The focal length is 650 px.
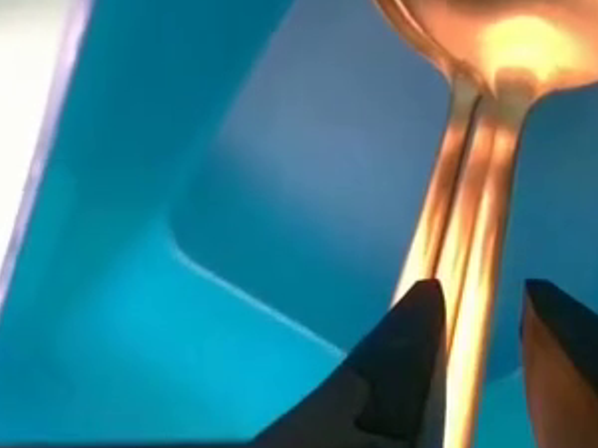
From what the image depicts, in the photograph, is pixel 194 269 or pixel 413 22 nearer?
pixel 413 22

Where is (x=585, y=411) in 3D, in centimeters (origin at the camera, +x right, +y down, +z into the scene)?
(3.4, 2.2, 7.3)

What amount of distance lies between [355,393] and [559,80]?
67 millimetres

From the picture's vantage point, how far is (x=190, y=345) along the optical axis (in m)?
0.20

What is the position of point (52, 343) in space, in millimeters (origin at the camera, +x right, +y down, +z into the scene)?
(-58, 29, 174)

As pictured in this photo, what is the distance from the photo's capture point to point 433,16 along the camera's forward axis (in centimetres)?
10.4

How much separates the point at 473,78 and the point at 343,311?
10.3 cm

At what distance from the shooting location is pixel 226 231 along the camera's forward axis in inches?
7.42

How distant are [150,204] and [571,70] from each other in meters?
0.12

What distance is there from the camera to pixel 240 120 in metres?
0.16

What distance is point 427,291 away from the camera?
93 mm

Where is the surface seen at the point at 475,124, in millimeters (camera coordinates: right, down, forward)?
(31, -17, 110)

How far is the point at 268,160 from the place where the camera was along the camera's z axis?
16.4 centimetres

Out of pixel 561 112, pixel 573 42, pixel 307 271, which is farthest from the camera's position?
pixel 307 271

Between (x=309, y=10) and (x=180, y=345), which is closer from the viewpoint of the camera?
(x=309, y=10)

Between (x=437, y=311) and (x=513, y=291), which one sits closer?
(x=437, y=311)

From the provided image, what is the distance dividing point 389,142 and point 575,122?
0.136 feet

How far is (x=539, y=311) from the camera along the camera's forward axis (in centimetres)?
9.0

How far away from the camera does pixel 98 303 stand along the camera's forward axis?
18.4 cm

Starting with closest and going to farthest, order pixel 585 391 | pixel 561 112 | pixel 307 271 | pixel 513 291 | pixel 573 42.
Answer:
pixel 585 391 < pixel 573 42 < pixel 561 112 < pixel 513 291 < pixel 307 271

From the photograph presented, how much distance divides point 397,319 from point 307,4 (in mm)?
72

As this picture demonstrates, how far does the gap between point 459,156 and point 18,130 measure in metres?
0.13

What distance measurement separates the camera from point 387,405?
6.4 centimetres
